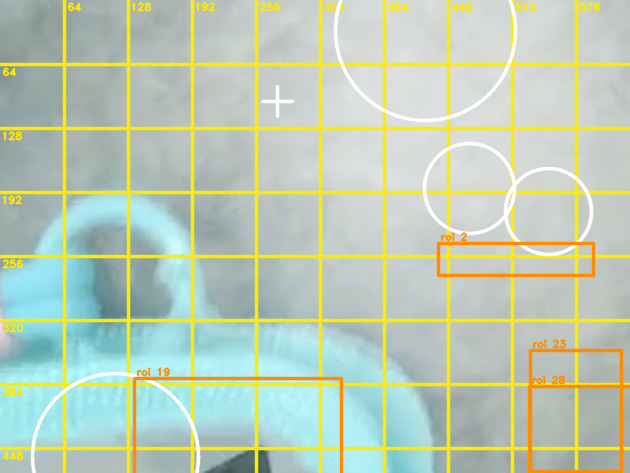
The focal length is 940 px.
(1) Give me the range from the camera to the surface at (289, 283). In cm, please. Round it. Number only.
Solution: 12
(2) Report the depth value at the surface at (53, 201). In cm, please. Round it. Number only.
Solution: 12
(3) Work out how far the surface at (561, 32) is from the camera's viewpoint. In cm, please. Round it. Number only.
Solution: 11
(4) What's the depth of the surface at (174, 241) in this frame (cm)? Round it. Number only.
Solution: 12
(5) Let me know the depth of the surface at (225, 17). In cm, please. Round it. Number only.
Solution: 11
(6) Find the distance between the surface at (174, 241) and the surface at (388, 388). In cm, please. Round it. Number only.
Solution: 3
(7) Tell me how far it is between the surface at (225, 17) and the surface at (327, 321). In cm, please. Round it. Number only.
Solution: 4
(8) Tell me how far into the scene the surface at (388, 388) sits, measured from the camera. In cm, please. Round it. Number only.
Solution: 13
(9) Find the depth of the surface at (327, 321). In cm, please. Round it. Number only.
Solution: 13
